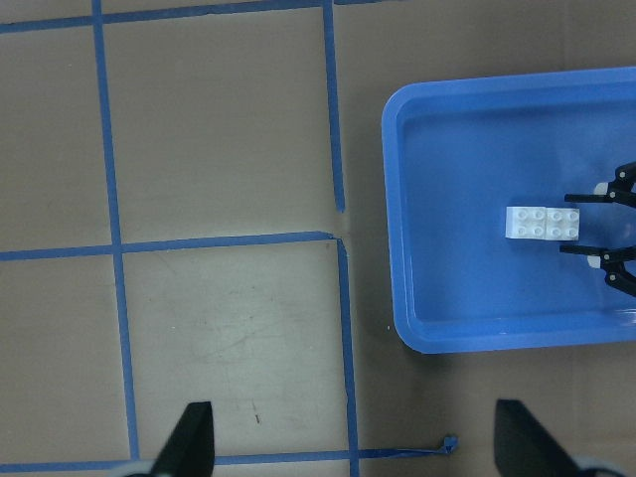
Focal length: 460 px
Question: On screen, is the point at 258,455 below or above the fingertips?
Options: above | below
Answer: below

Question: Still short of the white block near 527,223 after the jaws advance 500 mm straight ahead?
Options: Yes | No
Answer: No

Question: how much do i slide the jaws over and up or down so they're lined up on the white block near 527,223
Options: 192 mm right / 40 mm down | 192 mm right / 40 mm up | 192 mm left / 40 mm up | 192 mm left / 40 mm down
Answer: 192 mm right / 40 mm up

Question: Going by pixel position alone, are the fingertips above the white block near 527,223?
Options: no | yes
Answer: no

